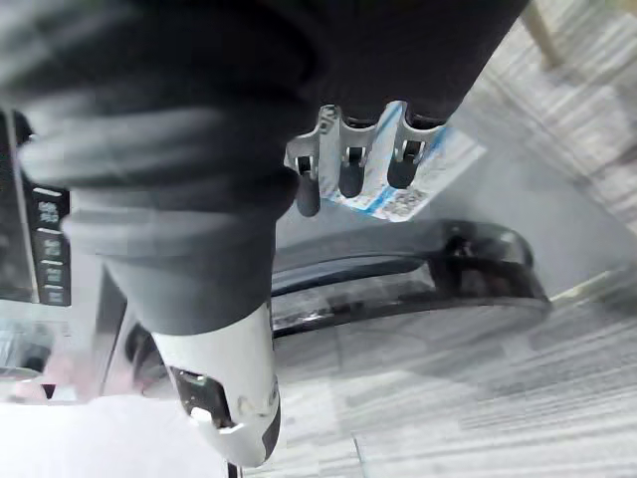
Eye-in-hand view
In this photo, does the spot at x=181, y=373 lie less than 4.6 centimetres from the point the shot was taken from? Return a boolean.
False

In this photo, does the spot at x=560, y=124 lie less than 20 centimetres from the point the shot was taken from? Return a boolean.
False

In this photo, does the spot at x=269, y=310 lie less than 5 centimetres from the point the shot was taken from? Return a boolean.
False

In this photo, does the spot at x=458, y=68 lie less than 3.2 centimetres from the point the shot was taken from? Return a boolean.
False

In this photo, does the spot at x=194, y=268 lie less than 10 centimetres from the point the shot was taken from? Return a boolean.
True

In this photo, does the spot at x=244, y=327 lie less than 10 centimetres from the point the shot was taken from? Return a boolean.
True

Tell me how far into the scene the spot at x=569, y=81 sits, measured from the camera. In cm, please. Number only.
56.7

Tell me the distance between the spot at x=560, y=124 and the spot at x=244, y=327. In cm, please. Number only.
75.1

